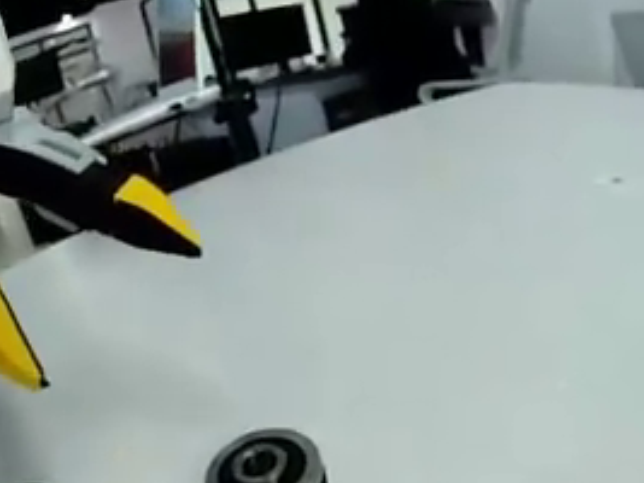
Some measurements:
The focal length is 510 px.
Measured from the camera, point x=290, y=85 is 217.4 cm away.
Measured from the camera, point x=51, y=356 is 30.1 cm away.
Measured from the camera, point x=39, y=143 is 22.4 cm away.
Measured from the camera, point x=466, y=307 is 26.5 cm away.
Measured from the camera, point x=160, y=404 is 23.4 cm away.
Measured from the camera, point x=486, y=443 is 17.5 cm away.
